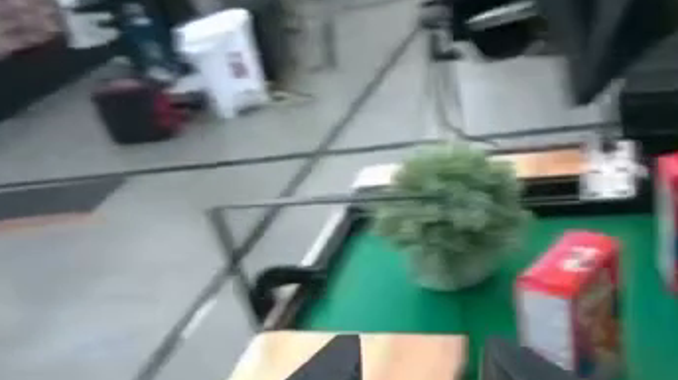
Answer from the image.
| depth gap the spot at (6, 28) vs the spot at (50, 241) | 2.17 m |
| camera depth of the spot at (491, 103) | 3.48 m |
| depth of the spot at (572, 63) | 0.33 m |
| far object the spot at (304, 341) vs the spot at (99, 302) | The spot at (99, 302) |
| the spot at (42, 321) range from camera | 2.56 m |
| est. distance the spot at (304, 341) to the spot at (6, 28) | 5.75 m |
